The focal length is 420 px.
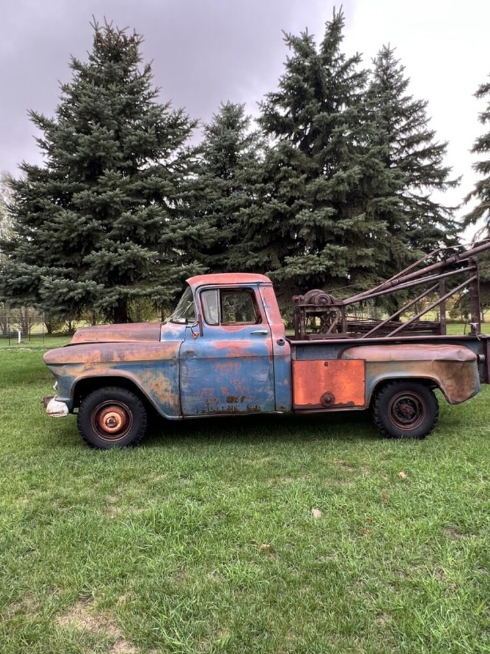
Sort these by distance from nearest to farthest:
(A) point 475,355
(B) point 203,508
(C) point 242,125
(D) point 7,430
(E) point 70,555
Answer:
(E) point 70,555 → (B) point 203,508 → (A) point 475,355 → (D) point 7,430 → (C) point 242,125

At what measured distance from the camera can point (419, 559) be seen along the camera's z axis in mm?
2693

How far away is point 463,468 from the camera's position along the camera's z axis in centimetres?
401

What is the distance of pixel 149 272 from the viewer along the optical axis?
939 cm

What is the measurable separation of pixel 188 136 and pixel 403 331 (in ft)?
25.2

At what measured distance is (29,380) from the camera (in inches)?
408

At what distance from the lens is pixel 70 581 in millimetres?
2628

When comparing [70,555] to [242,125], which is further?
[242,125]

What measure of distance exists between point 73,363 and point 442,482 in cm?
399

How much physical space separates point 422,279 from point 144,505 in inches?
161

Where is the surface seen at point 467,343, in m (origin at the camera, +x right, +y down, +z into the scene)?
(2.77, 0.20, 5.06)

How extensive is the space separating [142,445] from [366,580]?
128 inches

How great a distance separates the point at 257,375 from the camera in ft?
15.7

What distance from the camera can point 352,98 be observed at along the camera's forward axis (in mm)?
10368

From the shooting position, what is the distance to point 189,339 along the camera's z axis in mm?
4852

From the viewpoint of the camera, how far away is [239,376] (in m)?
4.78

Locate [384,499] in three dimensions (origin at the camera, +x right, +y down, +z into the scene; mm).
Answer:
(1161, 1435, 3472)

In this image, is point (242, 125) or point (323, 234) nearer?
point (323, 234)

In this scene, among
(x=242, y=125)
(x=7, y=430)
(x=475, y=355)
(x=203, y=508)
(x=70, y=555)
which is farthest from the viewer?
(x=242, y=125)

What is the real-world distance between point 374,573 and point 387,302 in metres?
8.52

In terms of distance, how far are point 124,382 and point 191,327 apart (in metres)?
1.02

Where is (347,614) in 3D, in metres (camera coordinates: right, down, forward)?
(0.55, 1.53, 2.25)

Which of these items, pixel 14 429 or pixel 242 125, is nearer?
pixel 14 429
